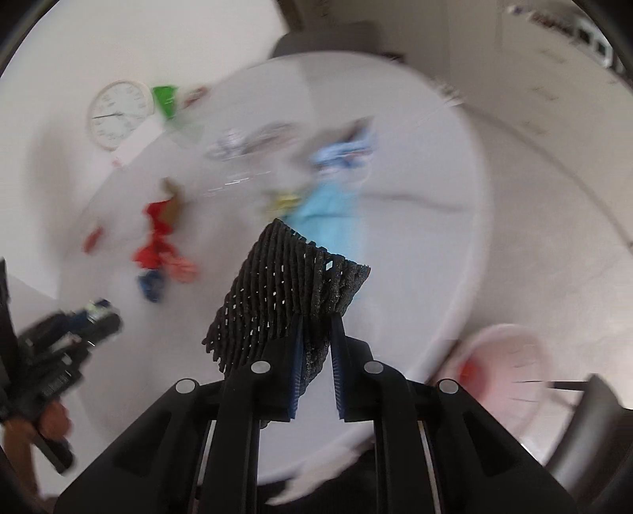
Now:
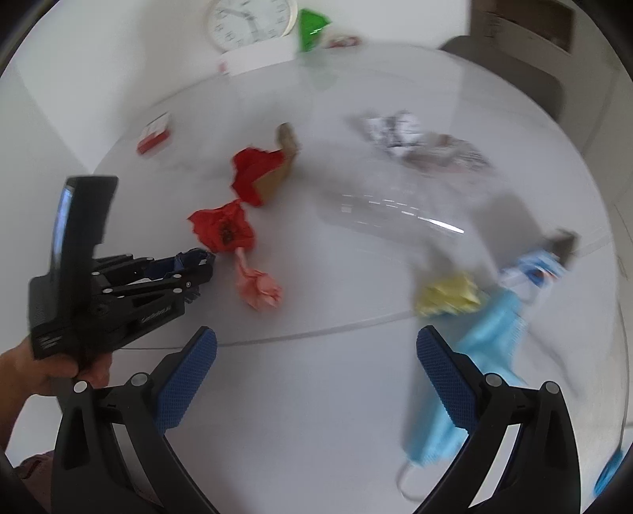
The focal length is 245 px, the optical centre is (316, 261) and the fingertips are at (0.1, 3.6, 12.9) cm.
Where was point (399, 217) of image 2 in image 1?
[240, 188]
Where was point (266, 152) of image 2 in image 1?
[164, 201]
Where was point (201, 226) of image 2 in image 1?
[144, 257]
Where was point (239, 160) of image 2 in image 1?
[149, 212]
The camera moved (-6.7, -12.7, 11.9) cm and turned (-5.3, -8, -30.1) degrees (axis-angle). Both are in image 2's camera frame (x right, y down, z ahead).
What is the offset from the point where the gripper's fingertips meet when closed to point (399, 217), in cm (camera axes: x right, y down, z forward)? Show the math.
Match in image 1: (240, 188)
Lens distortion: small
Corrected for the turn = (240, 188) rotated by (5.3, 8, 30.1) degrees = (325, 145)
Disparity in x = 325 - 399 = -74 px
Pixels from centre = 325 - 316 = 9 px
Depth = (focal length * move right - pixels from centre * move ahead) / disparity = (245 * (-6.7) - 9 * 11.9) / (-74) = (-1641.5 - 107.1) / (-74) = -1748.6 / (-74) = 23.6 cm
Right of the camera ≈ 8.5 cm
Down from the camera ≈ -4.5 cm
From the fingertips = (right, down, depth) - fingertips = (8.5, -4.5, 23.6) - (0.1, 3.6, 12.9) = (8.4, -8.1, 10.7) cm
Is that point where the fingertips would close? no
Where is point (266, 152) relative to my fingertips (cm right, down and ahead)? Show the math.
Match in image 1: (164, 201)
Lens distortion: too large to triangulate
Depth by eye ≈ 23.7 cm
Right of the camera ≈ -5.3 cm
Down from the camera ≈ -11.5 cm
From the fingertips = (right, down, depth) - fingertips = (-5.3, -11.5, 23.7) - (0.1, 3.6, 12.9) = (-5.4, -15.1, 10.8) cm
Is that point where the fingertips would close? no
